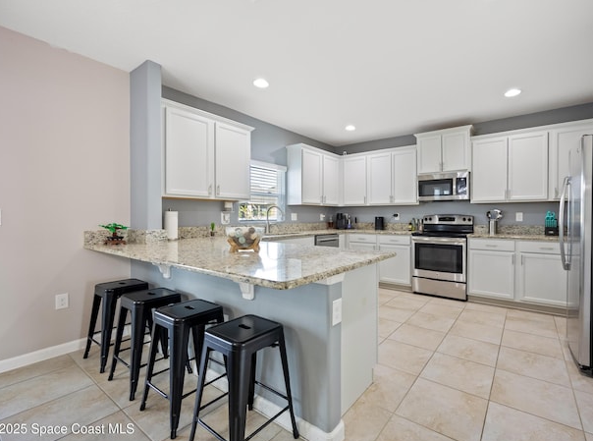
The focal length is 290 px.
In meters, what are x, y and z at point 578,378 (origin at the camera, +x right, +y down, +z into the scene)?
(2.05, 1.15, 2.08)

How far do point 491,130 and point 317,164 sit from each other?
105 inches

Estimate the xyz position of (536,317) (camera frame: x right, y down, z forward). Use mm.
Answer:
(2821, 1140, 3363)

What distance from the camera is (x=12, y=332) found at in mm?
2267

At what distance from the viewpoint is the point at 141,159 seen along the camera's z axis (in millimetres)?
2744

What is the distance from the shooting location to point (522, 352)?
2.51 metres

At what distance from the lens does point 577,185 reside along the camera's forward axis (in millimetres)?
2264

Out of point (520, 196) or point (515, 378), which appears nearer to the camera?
point (515, 378)

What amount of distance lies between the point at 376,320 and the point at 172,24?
8.71ft

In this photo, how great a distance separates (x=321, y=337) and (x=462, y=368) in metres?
1.51

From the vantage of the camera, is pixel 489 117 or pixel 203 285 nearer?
pixel 203 285

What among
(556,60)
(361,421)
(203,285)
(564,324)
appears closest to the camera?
(361,421)

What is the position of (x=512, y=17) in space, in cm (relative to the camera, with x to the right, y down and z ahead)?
(155, -145, 202)

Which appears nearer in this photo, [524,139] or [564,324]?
[564,324]

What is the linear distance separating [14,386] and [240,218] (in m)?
2.63

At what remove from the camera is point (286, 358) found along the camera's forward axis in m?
1.48

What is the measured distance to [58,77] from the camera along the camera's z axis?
2457mm

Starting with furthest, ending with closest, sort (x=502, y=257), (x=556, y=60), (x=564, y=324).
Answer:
(x=502, y=257)
(x=564, y=324)
(x=556, y=60)

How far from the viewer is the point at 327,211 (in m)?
5.79

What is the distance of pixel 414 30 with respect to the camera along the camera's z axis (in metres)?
2.20

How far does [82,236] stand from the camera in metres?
2.61

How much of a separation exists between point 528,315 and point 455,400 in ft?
7.72

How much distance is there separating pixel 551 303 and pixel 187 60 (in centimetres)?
479
